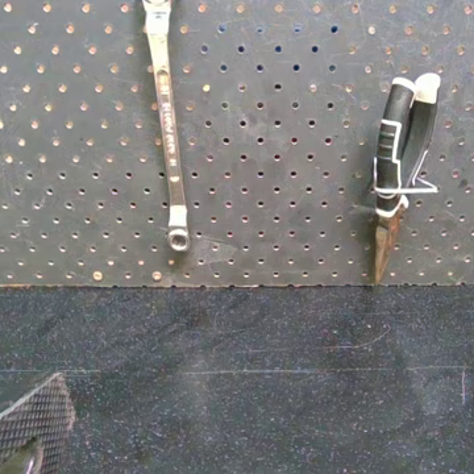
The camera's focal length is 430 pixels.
In the wrist camera view, aligning the jaws with the silver wrench @ <158, 26> takes a move of 8.3 cm to the left and 7.4 cm up.
In the pointing direction, the distance still to close between the jaws and the silver wrench @ <158, 26> is 22.8 cm.
Compared with the jaws, the pegboard @ <8, 177> is off to the left.
